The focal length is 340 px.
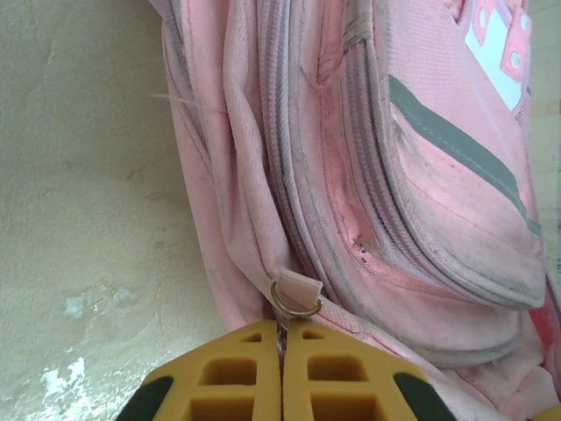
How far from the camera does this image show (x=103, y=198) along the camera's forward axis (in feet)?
0.502

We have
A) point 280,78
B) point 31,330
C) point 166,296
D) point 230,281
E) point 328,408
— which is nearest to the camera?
point 328,408

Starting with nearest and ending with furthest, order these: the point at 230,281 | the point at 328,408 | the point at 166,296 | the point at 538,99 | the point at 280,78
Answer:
the point at 328,408, the point at 280,78, the point at 230,281, the point at 166,296, the point at 538,99

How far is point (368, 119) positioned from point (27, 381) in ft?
0.537

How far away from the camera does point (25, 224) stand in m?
0.136

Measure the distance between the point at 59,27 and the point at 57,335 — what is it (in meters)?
0.129

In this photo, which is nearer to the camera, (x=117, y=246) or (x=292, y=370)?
(x=292, y=370)

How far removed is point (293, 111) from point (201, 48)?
3.2 centimetres

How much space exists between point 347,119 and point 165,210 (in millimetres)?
106

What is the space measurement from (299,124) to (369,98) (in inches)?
0.85

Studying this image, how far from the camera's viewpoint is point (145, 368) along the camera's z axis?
0.165 meters

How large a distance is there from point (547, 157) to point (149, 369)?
2.109 feet

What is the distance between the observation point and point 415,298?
0.436 ft

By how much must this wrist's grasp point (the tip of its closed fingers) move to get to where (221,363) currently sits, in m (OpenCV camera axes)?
(-0.013, -0.001, -0.021)

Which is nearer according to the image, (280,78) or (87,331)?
(280,78)

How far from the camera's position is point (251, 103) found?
9.8 cm

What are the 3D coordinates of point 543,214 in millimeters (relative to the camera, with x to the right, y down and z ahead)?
(418, 10, 531)

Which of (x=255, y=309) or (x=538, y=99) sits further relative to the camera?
(x=538, y=99)

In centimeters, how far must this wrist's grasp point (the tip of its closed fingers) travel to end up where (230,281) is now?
2.9

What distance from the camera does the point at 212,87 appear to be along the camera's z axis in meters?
0.098

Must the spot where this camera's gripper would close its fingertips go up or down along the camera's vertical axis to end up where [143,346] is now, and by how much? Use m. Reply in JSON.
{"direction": "down", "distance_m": 0.032}

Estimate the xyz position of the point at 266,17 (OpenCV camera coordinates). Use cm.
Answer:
(-0.3, -5.1, 9.1)

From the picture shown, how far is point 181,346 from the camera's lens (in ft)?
0.576

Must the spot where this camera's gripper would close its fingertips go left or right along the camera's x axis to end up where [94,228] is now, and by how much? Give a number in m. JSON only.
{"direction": "left", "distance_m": 0.082}

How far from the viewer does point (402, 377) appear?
0.062 m

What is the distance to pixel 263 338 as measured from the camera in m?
0.079

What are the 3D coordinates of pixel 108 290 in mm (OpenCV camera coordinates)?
(-77, 37, 154)
